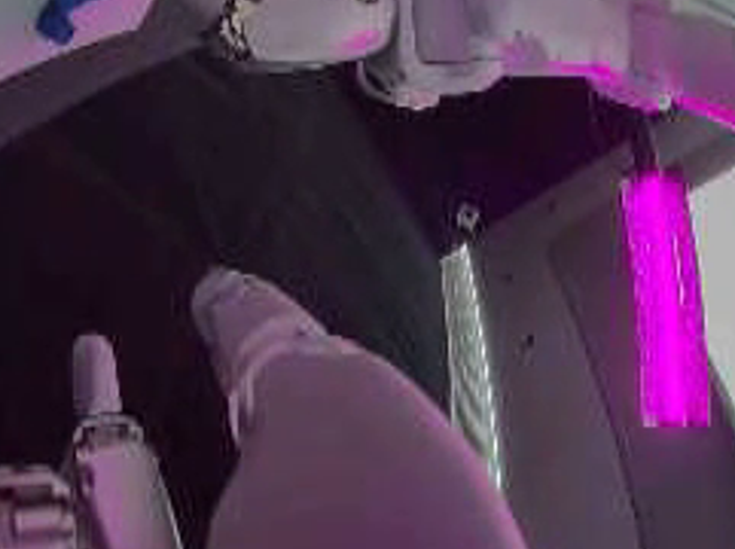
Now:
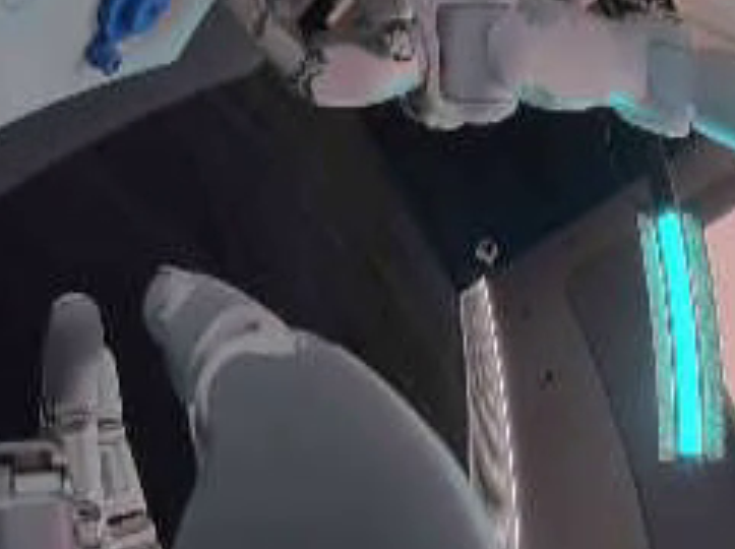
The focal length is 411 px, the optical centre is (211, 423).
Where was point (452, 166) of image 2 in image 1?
[432, 131]
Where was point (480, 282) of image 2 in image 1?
[461, 248]
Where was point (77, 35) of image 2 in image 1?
[25, 5]
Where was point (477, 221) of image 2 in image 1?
[457, 186]
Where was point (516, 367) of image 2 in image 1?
[498, 332]
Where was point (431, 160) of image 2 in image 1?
[409, 129]
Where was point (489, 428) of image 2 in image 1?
[471, 392]
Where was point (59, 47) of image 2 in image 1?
[5, 19]
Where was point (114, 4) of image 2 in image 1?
out of view
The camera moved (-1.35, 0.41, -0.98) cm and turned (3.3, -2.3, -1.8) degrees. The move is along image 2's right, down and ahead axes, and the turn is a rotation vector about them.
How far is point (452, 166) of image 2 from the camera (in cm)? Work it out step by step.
Match in image 1: (432, 131)
Lens distortion: too large to triangulate
Estimated depth ≈ 233.1 cm
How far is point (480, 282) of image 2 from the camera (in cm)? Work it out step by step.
Match in image 1: (461, 248)
Lens distortion: too large to triangulate
Estimated depth ≈ 263.4 cm
